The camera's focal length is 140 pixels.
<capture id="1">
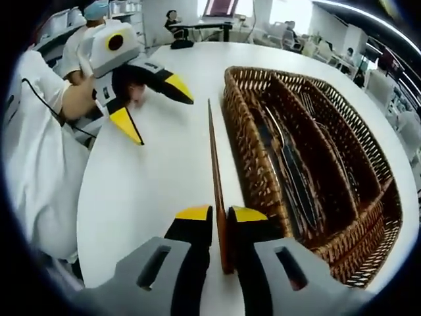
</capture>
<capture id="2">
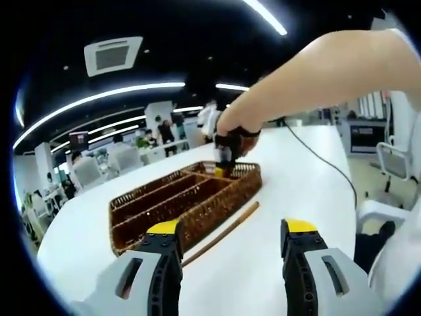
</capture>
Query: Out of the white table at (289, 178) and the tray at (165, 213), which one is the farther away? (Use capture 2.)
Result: The white table
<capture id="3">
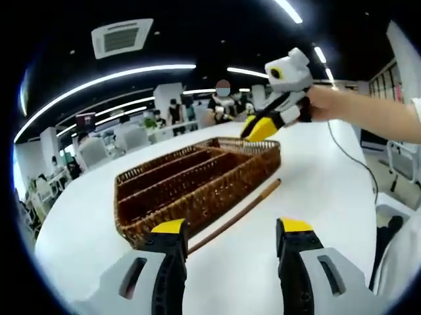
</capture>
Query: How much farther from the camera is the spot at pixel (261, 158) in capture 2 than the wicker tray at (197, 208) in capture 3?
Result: 37.7 cm
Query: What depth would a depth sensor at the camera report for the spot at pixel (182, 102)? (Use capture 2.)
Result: 370.4 cm
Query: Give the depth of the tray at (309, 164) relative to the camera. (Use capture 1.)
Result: 14.1 cm
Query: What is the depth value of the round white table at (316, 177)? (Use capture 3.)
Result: 22.9 cm
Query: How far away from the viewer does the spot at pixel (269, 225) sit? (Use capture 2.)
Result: 19.8 cm
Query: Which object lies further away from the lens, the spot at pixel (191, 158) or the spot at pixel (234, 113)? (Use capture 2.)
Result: The spot at pixel (191, 158)
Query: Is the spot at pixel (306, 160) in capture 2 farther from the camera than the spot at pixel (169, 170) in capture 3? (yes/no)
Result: Yes
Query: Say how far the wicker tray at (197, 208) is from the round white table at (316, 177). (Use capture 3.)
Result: 22.4 cm
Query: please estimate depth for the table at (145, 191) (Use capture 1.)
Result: 12.8 cm
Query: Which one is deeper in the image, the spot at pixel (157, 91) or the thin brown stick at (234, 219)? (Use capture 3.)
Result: The spot at pixel (157, 91)
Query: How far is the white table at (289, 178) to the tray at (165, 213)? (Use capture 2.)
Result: 30.6 cm
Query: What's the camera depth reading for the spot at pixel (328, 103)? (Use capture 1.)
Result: 17.0 cm
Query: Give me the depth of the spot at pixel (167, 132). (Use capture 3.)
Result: 234.9 cm
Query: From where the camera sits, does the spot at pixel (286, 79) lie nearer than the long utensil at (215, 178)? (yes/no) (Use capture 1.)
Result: No
